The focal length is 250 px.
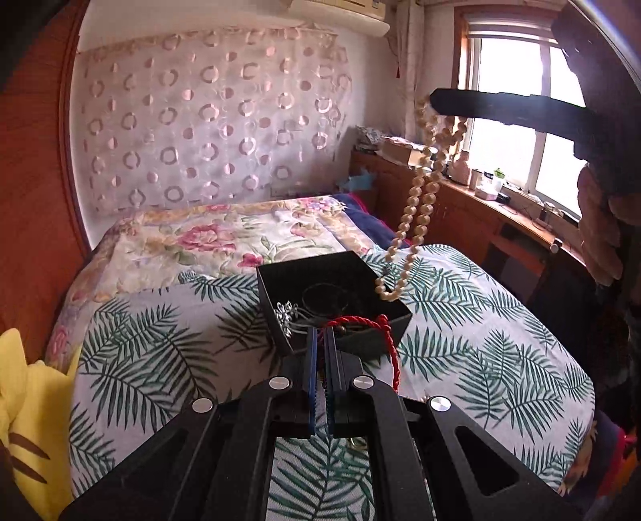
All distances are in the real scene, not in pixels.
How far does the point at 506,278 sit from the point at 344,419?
1669 millimetres

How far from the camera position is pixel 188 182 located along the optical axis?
1678 millimetres

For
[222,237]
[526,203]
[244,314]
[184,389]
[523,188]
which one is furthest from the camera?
[523,188]

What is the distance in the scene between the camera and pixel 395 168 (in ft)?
5.530

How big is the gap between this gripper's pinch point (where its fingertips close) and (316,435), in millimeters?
116

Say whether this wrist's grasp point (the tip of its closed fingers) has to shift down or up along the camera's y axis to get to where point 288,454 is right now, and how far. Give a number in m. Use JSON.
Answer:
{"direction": "down", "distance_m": 0.115}

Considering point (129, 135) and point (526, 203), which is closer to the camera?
point (526, 203)

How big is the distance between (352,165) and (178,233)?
1.697m

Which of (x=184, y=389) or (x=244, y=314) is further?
(x=244, y=314)

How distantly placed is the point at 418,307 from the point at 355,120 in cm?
217.8

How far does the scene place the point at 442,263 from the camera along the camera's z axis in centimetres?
42.8

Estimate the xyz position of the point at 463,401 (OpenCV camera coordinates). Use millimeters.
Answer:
(154, 138, 205)

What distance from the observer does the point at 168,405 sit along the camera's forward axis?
0.580 ft

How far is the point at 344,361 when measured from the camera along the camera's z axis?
9.3cm

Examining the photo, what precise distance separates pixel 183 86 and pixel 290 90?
85.7 centimetres

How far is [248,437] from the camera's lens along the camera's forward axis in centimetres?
5.3

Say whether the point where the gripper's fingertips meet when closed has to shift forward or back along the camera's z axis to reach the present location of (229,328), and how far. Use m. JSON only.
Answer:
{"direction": "forward", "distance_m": 0.138}

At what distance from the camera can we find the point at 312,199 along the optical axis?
1441 mm

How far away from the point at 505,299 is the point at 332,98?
81.66 inches

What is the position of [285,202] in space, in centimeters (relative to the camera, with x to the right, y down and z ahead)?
(-19.7, -39.4, 134.4)

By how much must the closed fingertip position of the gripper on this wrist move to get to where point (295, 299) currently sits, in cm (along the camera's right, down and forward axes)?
(-3.0, -0.2, 17.4)

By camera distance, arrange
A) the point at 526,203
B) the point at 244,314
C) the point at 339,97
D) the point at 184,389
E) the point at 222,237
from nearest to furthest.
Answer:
the point at 184,389, the point at 244,314, the point at 222,237, the point at 526,203, the point at 339,97

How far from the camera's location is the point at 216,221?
3.762 feet

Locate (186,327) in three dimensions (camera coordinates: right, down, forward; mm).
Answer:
(-159, 65, 259)

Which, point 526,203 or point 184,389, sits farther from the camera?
point 526,203

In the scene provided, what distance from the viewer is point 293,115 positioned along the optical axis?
5.615 ft

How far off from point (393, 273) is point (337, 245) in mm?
653
